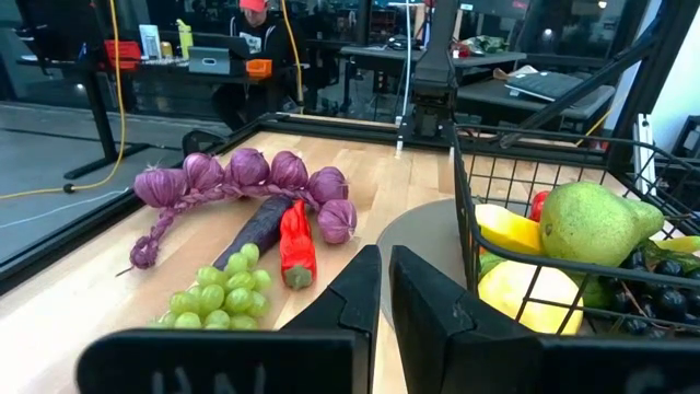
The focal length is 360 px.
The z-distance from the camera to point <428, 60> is 0.686 metres.
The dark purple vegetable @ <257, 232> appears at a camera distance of 0.399 metres.
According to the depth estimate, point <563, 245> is 0.297 metres from the camera.
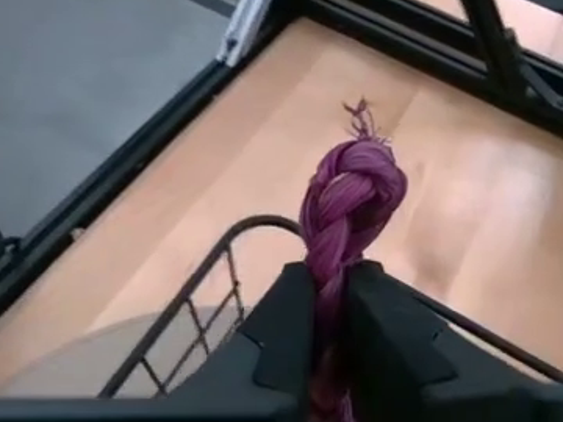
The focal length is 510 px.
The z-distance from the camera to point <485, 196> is 0.410 metres.
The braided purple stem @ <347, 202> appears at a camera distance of 0.102 metres.
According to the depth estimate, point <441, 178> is 0.415 metres from the camera.
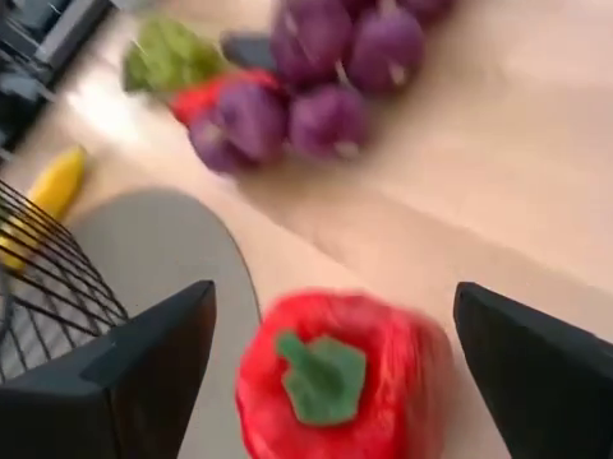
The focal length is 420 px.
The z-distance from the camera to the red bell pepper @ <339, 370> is 0.136 metres.
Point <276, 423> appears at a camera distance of 0.137 metres.
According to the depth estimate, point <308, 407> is 0.134 metres from the camera.
